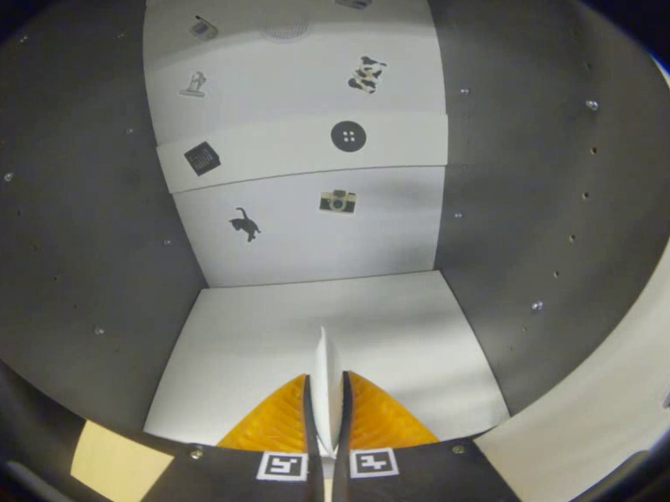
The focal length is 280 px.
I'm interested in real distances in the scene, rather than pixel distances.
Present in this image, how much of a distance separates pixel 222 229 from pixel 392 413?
326mm

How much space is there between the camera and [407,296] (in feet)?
1.092

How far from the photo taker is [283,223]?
0.352 metres

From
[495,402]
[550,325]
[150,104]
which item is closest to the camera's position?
[550,325]

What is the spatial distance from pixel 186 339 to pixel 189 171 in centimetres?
23.3

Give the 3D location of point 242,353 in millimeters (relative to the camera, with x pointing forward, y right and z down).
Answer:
(272, -98, 124)

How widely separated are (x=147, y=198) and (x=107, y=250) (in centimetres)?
9.7

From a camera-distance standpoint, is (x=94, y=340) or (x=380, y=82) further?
(x=380, y=82)

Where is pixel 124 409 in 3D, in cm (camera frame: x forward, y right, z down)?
(15.9, -18.4, 15.6)

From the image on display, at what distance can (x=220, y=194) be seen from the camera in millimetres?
325

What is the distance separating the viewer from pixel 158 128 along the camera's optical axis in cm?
26.6

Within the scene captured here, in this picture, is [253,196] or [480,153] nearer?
[480,153]

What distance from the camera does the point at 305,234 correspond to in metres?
0.361

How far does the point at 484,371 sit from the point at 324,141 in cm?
32.2

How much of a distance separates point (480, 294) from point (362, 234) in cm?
17.1

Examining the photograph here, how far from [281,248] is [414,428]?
31.4 centimetres

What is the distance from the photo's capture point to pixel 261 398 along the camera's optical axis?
0.730 feet

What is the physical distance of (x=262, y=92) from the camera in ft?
0.860

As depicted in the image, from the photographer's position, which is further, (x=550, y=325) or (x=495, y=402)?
(x=495, y=402)

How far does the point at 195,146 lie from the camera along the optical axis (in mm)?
289

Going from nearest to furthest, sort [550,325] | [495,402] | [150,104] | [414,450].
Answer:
[414,450] < [550,325] < [495,402] < [150,104]

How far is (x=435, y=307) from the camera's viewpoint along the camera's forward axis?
31.0 cm

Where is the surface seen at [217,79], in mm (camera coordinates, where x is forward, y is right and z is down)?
(246, -130, -226)
